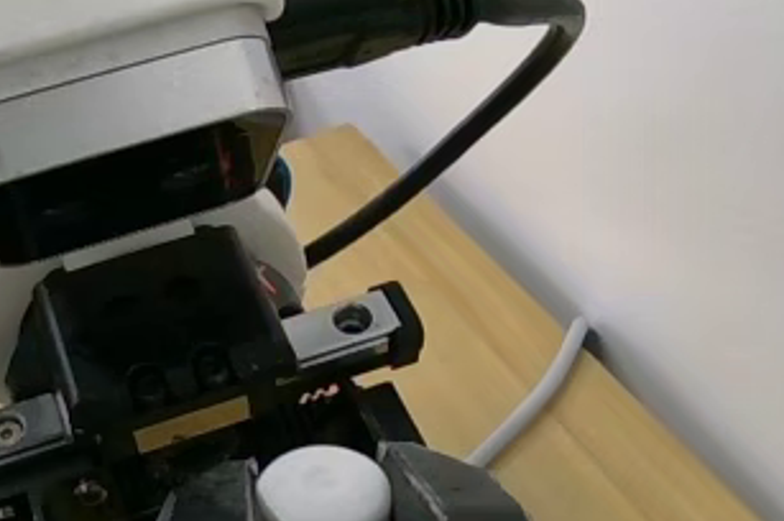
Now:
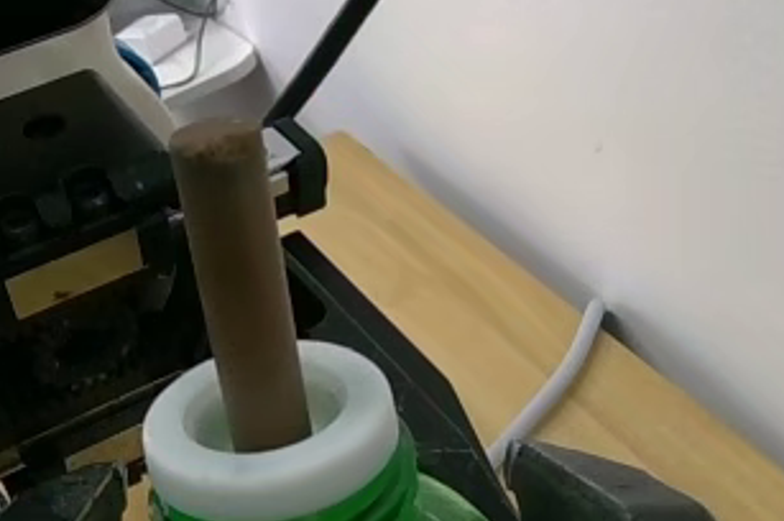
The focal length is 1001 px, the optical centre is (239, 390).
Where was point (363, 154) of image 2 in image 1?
[365, 147]
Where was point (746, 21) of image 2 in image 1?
[740, 85]
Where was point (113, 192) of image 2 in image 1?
moved
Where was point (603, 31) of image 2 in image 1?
[608, 70]
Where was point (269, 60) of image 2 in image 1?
hidden
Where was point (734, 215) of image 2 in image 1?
[714, 259]
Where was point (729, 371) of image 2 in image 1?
[697, 400]
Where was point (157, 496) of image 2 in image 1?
moved
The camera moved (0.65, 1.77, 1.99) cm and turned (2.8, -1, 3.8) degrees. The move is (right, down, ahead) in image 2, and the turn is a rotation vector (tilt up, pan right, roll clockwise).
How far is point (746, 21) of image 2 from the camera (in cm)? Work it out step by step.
Same point in image 1: (740, 85)
Lens distortion: too large to triangulate
Estimated depth ≈ 28.1 cm
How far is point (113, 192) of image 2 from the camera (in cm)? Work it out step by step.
Same point in image 1: it moved, so can't triangulate
Estimated depth ≈ 12.8 cm
